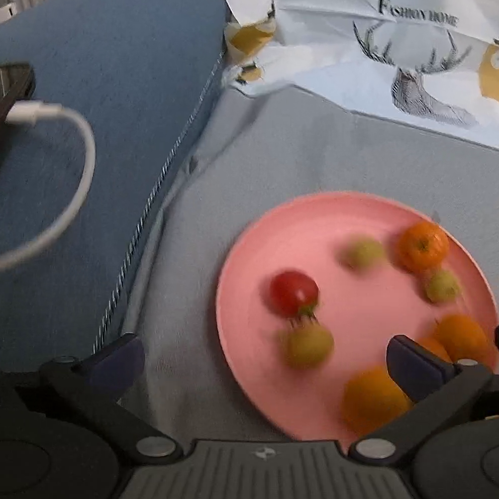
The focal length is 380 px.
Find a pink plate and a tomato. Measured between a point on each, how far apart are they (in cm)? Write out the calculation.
Pink plate: pixel (304, 234), depth: about 28.1 cm
Tomato: pixel (293, 291), depth: about 23.5 cm
Difference across the image: about 3.9 cm
Depth difference = 28.1 - 23.5 = 4.6 cm
Distance = sqrt(difference across the image^2 + depth difference^2) = sqrt(3.9^2 + 4.6^2) = 6.0 cm
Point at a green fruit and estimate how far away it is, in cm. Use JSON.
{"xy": [443, 289], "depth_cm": 25.1}
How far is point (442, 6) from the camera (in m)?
0.42
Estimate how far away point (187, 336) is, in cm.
21.7
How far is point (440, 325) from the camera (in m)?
0.23
